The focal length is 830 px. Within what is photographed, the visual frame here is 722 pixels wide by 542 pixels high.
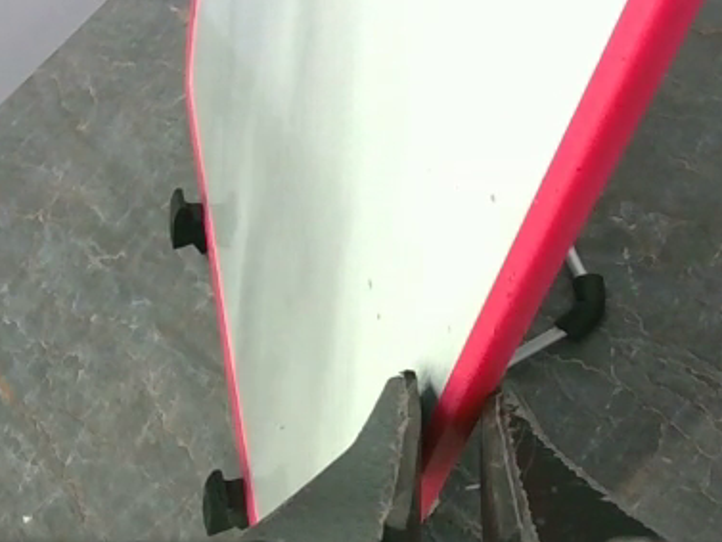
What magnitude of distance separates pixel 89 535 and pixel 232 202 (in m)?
0.167

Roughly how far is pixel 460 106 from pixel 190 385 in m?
0.282

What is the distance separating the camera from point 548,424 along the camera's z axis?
27.7 centimetres

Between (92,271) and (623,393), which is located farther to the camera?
(92,271)

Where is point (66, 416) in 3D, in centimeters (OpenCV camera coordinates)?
(-14.5, 7.3, 43.0)

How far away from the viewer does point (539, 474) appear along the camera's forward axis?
9.7 centimetres

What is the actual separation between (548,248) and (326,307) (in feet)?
0.347

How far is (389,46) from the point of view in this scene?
0.169 m

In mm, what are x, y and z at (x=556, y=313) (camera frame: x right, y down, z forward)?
(71, 15, 295)

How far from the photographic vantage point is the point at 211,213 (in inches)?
14.76

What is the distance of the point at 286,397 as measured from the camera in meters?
0.242

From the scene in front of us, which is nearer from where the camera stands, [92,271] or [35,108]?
[92,271]

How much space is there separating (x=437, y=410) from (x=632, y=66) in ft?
0.222

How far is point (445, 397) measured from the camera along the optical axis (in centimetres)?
13.4

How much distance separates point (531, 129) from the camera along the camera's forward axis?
111 millimetres

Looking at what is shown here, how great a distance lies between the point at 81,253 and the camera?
19.59 inches

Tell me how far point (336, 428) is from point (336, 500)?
0.103 meters

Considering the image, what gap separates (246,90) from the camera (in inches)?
12.19

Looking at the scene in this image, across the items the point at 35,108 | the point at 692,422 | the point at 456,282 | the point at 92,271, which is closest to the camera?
the point at 456,282

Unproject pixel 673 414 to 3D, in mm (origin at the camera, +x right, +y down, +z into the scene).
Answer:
(100, 46, 254)

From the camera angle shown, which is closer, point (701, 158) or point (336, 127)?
point (336, 127)

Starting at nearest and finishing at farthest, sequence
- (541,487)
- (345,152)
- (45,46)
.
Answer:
(541,487) < (345,152) < (45,46)
